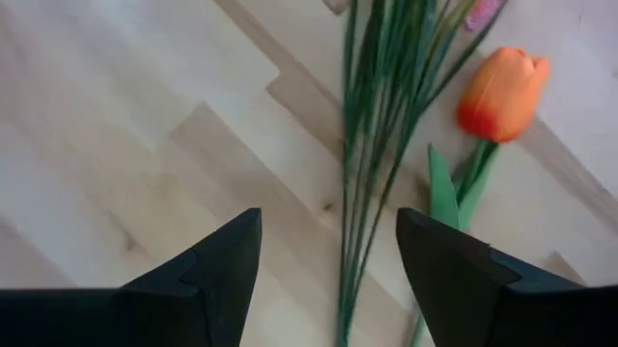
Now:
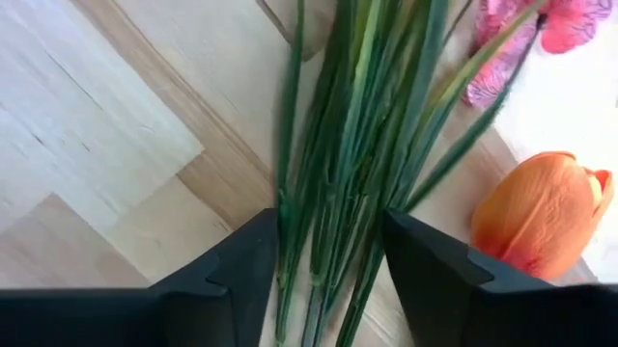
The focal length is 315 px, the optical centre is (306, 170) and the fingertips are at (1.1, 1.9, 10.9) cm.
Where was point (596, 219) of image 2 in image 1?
[531, 87]
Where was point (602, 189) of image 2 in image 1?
[534, 67]
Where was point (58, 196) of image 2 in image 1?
[205, 103]
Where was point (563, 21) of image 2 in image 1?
out of view
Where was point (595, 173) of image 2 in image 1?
[533, 57]
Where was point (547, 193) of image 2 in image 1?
[495, 74]
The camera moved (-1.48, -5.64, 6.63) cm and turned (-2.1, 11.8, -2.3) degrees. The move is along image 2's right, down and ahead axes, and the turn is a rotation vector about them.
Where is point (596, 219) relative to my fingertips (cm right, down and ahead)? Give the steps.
In image 1: (531, 87)
Lens distortion: small
With the camera's turn undone = (531, 87) rotated by (2.1, -11.8, 2.3) degrees = (449, 92)
Disparity in x = 449 - 596 = -147 px
Pixels from centre = 449 - 306 = 143 px
Depth = (focal length · move right - pixels from centre · move ahead) / disparity = (315 · (-1.48) - 143 · 6.63) / (-147) = (-466.2 - 948.09) / (-147) = -1414.29 / (-147) = 9.6 cm
Right of the camera ≈ 9.0 cm
Down from the camera ≈ 1.5 cm
Offset = (right, down, depth) - fingertips = (9.0, 1.5, 9.6) - (1.1, 1.9, 10.9) = (7.9, -0.4, -1.3) cm
Is that point where the fingertips would close? no
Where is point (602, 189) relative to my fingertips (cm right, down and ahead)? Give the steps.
In image 1: (534, 67)
Lens distortion: small
With the camera's turn undone = (534, 67) rotated by (2.1, -11.8, 2.3) degrees = (452, 74)
Disparity in x = 452 - 602 = -150 px
Pixels from centre = 452 - 306 = 146 px
Depth = (focal length · move right - pixels from centre · move ahead) / disparity = (315 · (-1.48) - 146 · 6.63) / (-150) = (-466.2 - 967.98) / (-150) = -1434.18 / (-150) = 9.6 cm
Right of the camera = (x - centre x) · depth / focal length = (602 - 306) · 9.6 / 315 = 9.0 cm
Down from the camera = (y - centre y) · depth / focal length = (189 - 170) · 9.6 / 315 = 0.6 cm
Offset = (right, down, depth) - fingertips = (9.0, 0.6, 9.6) - (1.1, 1.9, 10.9) = (7.9, -1.3, -1.3) cm
Is that point where the fingertips would close? no
